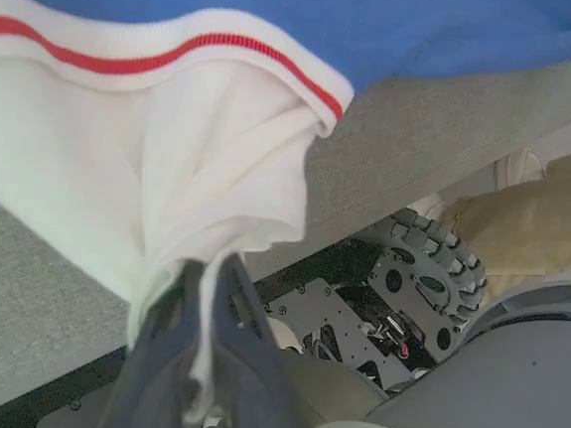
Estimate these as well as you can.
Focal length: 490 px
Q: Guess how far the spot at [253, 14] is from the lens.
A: Its depth is about 0.159 m.
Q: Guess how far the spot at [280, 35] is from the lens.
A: Its depth is about 0.162 m.
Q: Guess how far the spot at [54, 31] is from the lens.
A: Its depth is about 0.119 m.
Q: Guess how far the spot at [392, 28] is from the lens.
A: Its depth is about 0.207 m.
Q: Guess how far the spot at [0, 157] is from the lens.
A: Its depth is about 0.107 m.
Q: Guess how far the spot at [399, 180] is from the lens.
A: Its depth is about 0.280 m.
